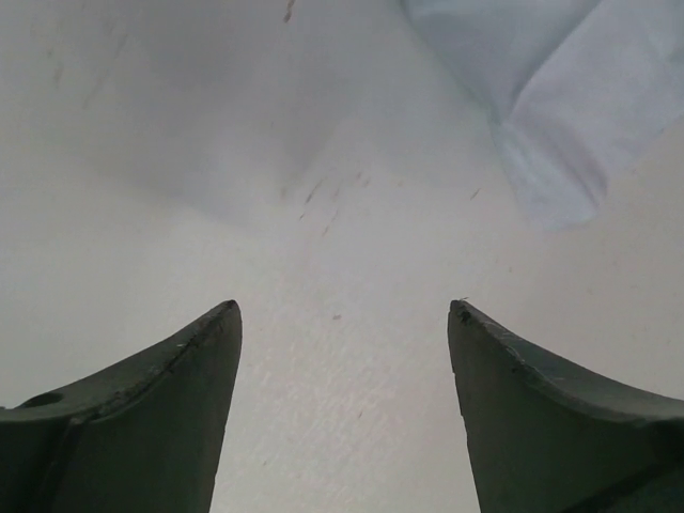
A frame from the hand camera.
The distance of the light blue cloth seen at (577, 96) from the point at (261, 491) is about 22.6 centimeters.
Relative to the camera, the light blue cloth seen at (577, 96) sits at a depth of 17.0 centimeters.
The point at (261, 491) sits 22.8 centimeters from the camera.
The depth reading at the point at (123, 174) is 16.0 centimeters.
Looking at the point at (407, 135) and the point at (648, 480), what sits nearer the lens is the point at (648, 480).
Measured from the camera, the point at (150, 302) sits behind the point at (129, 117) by 2.6 centimeters.
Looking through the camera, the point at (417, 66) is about 16.2 centimeters away.
